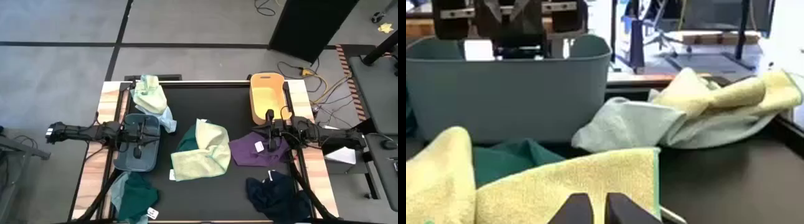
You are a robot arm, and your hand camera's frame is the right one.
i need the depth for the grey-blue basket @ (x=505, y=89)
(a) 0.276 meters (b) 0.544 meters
b

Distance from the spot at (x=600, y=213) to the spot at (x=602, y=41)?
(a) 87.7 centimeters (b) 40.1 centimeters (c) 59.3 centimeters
c

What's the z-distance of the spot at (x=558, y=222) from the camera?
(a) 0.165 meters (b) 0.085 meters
b

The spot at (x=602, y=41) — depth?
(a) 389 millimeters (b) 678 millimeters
b

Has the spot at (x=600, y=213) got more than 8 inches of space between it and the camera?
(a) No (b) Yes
a

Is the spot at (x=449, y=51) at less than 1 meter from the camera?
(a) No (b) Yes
b

